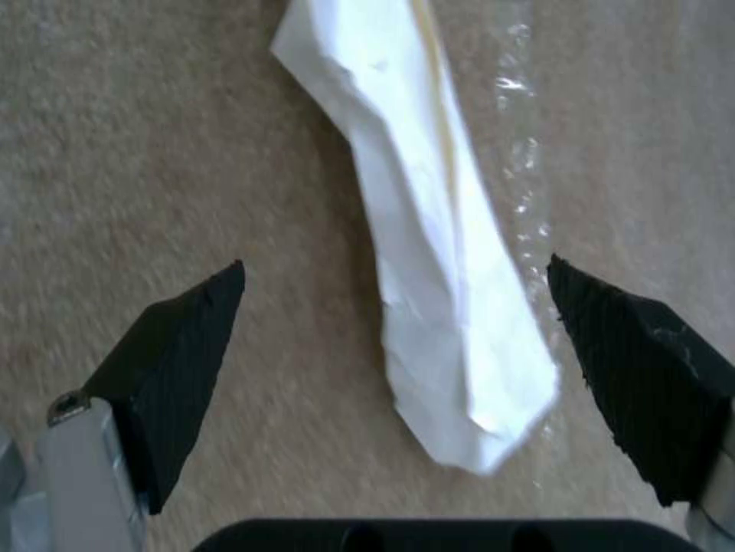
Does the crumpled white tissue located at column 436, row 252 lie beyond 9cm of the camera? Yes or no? Yes
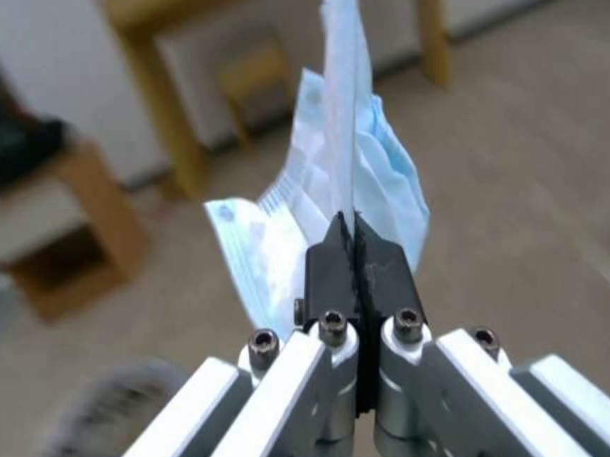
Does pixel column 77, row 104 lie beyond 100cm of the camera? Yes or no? Yes
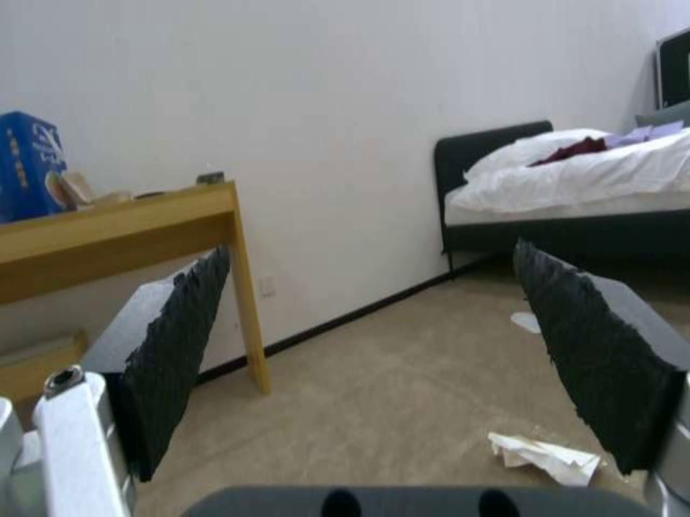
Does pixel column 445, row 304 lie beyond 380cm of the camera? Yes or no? No
